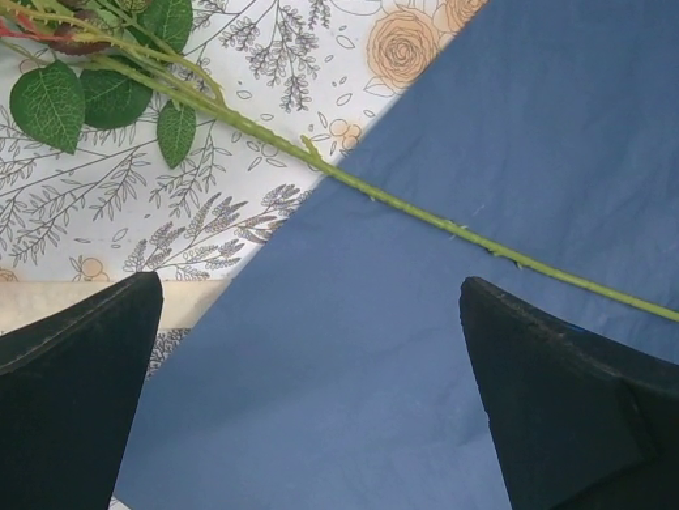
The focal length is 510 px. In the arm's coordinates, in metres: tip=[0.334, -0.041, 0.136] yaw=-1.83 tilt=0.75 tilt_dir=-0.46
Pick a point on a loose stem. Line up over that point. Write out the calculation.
Loose stem: at (434, 220)
Where the gripper would land: (269, 227)
Offset right in the picture ~ 0.087 m
Offset up in the picture ~ 0.002 m
Picture right, in the arm's axes = (cos(yaw), sin(yaw)) = (cos(-1.83), sin(-1.83)) = (-0.256, -0.967)
Picture up, in the arm's axes = (-sin(yaw), cos(yaw)) = (0.967, -0.256)
Move = offset right * picture right + offset up * picture up = 0.087 * (-0.256, -0.967) + 0.002 * (0.967, -0.256) = (-0.020, -0.085) m
Target = tip + move = (0.334, -0.041) + (-0.020, -0.085) = (0.314, -0.126) m
Distance to move = sqrt((-0.020)**2 + (-0.085)**2) = 0.087 m
Lined up before moving (within 0.02 m)? 0.087 >= 0.02, so no
